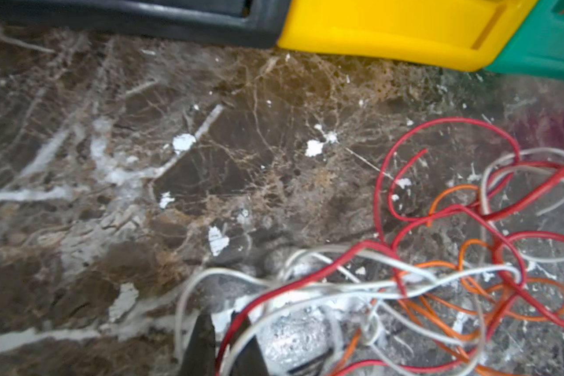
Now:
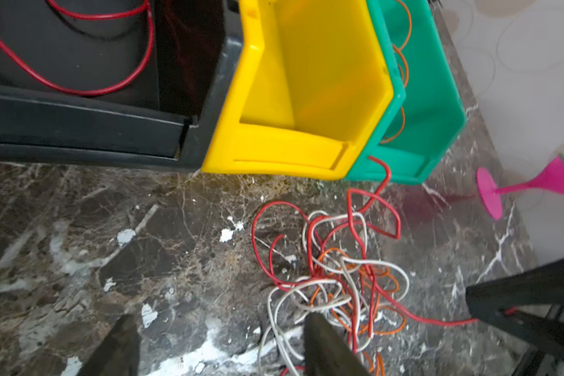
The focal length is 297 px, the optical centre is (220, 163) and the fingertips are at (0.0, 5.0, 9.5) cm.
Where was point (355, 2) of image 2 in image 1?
out of view
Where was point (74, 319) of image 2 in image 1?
[125, 238]
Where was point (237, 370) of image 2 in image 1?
[336, 317]
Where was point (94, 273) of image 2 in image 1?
[147, 185]
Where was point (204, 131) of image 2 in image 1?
out of view
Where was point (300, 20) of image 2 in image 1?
out of view
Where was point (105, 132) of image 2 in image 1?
out of view
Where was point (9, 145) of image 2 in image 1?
out of view
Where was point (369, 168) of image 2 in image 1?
[530, 50]
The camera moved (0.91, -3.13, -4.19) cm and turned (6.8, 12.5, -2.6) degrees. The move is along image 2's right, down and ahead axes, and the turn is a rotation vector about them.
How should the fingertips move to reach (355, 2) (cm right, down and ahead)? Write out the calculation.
Same point in image 1: out of view, so can't triangulate
Estimated depth ~ 21.1 cm
Right of the camera ~ 9.6 cm
Down from the camera ~ -10.7 cm
From the fingertips = (right, down, depth) - fingertips = (9.6, -10.7, 21.1) - (0.0, 5.0, 9.5) = (9.6, -15.7, 11.6) cm
Between the fingers? no
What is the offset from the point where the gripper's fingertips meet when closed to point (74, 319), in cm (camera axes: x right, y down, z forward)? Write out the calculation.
Same point in image 1: (125, 238)
Lens distortion: small
Corrected for the turn = (125, 238) rotated by (-6.8, -12.5, 2.6) degrees = (36, 281)
Disparity in x = 36 - 74 = -38 px
Pixels from centre = 36 - 220 = -184 px
Depth = (focal length * move right - pixels from centre * move ahead) / disparity = (297 * 0.91 - (-184) * (-4.19)) / (-38) = (270.27 - 770.96) / (-38) = -500.69 / (-38) = 13.2 cm
Right of the camera ~ -6.5 cm
Down from the camera ~ 6.5 cm
From the fingertips = (right, down, depth) - fingertips = (-6.5, 6.5, 13.2) - (0.0, 5.0, 9.5) = (-6.5, 1.5, 3.7) cm
Between the fingers? no
